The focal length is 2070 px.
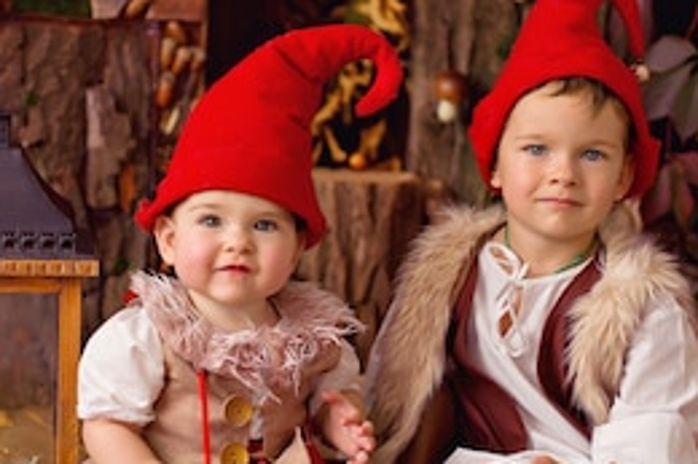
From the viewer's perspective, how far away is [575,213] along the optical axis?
260cm

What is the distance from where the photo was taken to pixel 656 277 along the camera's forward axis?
261cm

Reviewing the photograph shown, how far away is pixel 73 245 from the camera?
2547 millimetres

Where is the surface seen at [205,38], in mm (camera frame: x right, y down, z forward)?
(-237, -319, 3402)

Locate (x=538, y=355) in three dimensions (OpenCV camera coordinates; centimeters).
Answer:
(24, 16, 265)

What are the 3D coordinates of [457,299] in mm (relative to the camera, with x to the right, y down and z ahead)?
(143, 88, 2730)

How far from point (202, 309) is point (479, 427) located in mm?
431

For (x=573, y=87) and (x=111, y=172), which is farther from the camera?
(x=111, y=172)

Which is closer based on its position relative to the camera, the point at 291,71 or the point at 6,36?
the point at 291,71

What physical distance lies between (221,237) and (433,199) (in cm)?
101

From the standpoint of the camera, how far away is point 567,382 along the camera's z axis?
262 centimetres

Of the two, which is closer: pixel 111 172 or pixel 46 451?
pixel 46 451

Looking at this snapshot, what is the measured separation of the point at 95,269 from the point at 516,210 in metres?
0.54

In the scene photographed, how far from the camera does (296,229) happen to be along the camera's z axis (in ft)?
8.31

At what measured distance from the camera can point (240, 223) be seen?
2.47m

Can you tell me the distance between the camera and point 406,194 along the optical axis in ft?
10.9

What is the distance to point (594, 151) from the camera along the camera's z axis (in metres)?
2.60

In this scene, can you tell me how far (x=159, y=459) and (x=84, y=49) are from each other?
101 cm

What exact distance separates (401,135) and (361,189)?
383 mm

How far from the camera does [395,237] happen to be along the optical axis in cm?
330

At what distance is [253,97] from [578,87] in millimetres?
414
